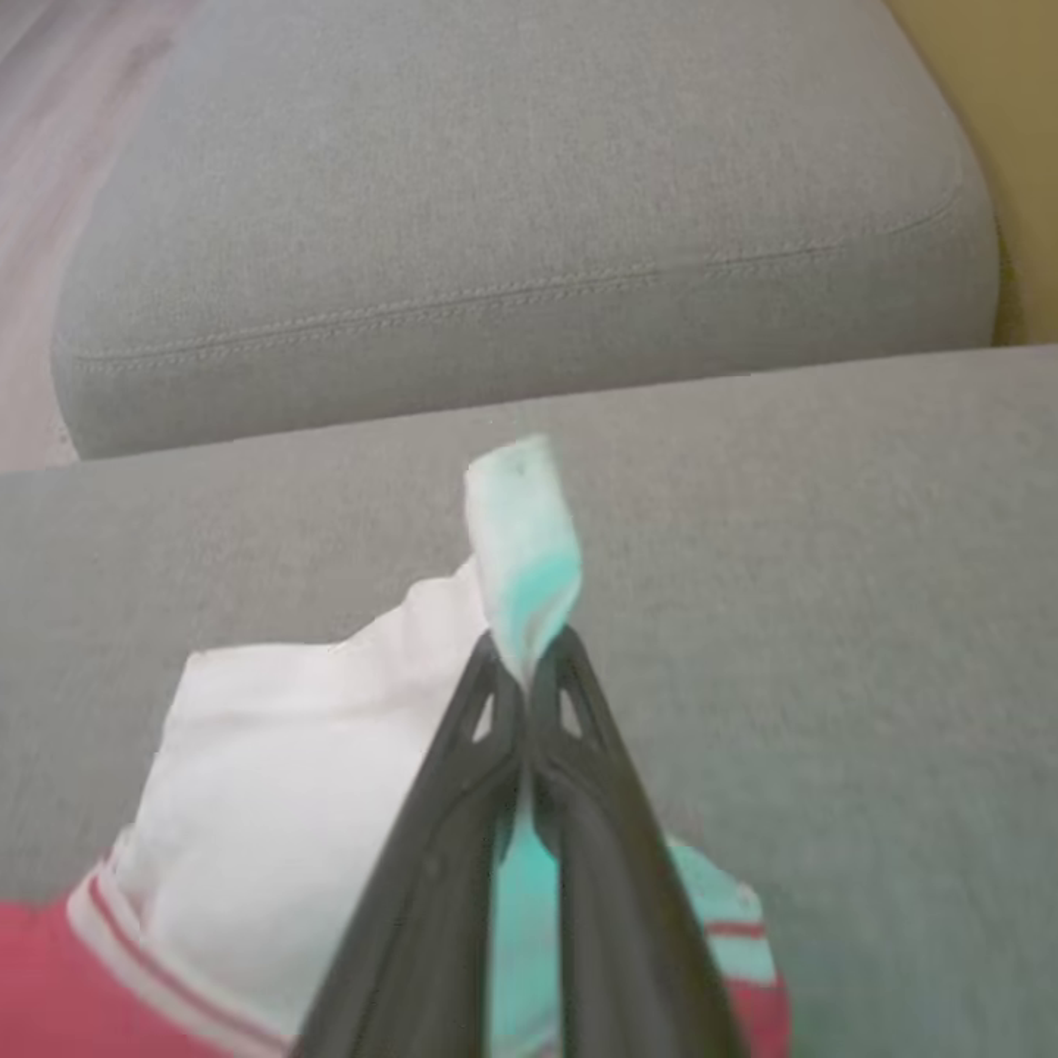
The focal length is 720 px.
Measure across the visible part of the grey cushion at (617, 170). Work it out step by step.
Real span ~ 53.4 cm
Edges: (83, 238), (961, 127)
Span in pixels = sqrt((961 - 83)**2 + (238 - 127)**2) = 885 px
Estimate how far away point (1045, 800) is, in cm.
17.3
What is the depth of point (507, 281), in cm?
38.0
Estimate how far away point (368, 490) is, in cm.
27.3
